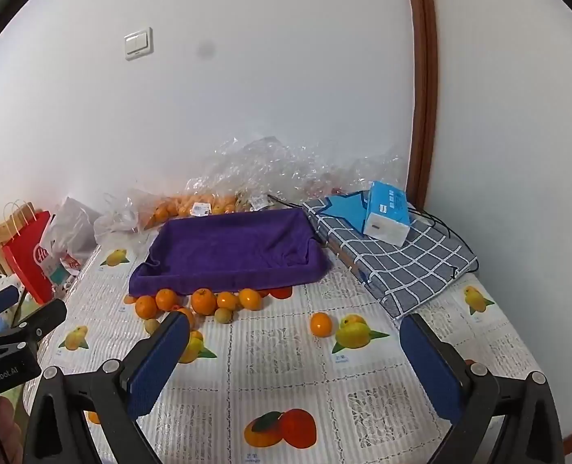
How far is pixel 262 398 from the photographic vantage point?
0.26 m

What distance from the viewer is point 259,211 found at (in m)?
0.58

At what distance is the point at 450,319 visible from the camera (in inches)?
12.73

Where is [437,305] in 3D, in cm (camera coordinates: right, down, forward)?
(25.6, 12.2, 35.4)

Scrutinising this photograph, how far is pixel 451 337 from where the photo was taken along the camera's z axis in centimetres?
29.4

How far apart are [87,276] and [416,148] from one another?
0.97 m

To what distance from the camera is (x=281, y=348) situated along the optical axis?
0.32m

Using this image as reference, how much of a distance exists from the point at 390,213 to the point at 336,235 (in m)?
0.12

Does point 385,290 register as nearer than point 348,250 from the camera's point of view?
Yes

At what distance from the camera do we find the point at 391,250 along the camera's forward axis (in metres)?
0.47

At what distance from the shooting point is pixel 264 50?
53.0 centimetres

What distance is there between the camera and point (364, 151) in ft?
2.29

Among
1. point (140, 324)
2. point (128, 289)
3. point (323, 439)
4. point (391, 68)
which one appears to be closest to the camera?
point (323, 439)

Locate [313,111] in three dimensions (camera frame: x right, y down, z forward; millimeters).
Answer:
(74, -332, 631)

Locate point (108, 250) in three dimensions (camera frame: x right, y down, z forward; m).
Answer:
(-0.470, 0.042, 0.540)

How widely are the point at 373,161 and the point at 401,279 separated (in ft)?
1.43

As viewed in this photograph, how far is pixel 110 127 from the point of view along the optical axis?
0.57 m

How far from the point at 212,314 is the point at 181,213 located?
1.215 feet

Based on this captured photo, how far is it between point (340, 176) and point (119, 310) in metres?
0.63

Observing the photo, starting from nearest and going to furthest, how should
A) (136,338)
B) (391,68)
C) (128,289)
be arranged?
(136,338), (128,289), (391,68)

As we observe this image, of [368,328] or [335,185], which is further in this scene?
[335,185]

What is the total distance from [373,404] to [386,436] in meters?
0.05

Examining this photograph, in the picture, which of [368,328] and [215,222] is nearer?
[368,328]
